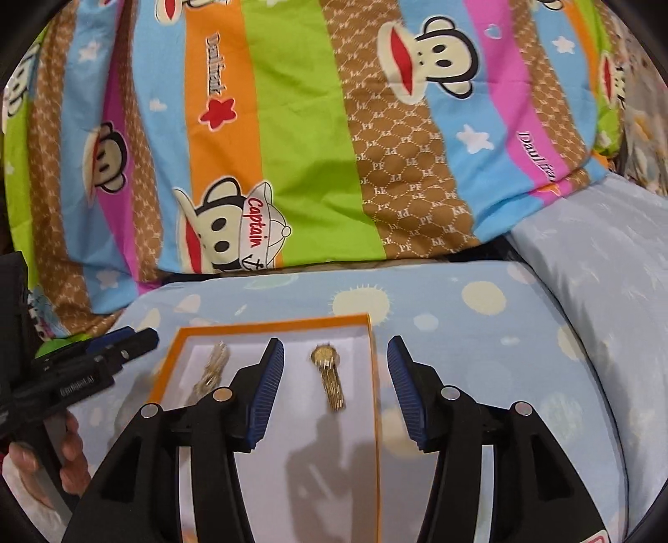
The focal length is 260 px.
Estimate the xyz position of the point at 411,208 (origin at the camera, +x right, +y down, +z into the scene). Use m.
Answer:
(0.103, -0.099, 0.330)

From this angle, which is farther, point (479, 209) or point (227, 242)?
point (227, 242)

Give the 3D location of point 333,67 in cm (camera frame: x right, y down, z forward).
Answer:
(-0.4, -36.1, 32.6)

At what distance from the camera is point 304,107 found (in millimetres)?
346

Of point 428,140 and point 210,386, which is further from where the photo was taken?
point 428,140

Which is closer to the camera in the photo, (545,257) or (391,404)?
(391,404)

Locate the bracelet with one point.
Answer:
(215, 366)

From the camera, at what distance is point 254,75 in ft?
1.087

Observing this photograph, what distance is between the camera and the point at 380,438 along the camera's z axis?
0.163 meters

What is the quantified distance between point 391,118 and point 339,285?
0.911 feet

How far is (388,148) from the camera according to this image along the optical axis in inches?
13.43

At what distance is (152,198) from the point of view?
0.425m

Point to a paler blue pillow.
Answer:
[606, 259]

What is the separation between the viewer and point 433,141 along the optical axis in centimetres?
33.5

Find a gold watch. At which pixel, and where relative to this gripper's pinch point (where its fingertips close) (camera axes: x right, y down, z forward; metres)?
(328, 378), offset (-0.007, 0.045, 0.078)

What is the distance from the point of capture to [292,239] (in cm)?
39.4

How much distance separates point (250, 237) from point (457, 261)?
321mm

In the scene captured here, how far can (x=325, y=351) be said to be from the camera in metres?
0.220

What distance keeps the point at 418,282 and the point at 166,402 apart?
30.4 cm

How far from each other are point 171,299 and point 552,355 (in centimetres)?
49.0
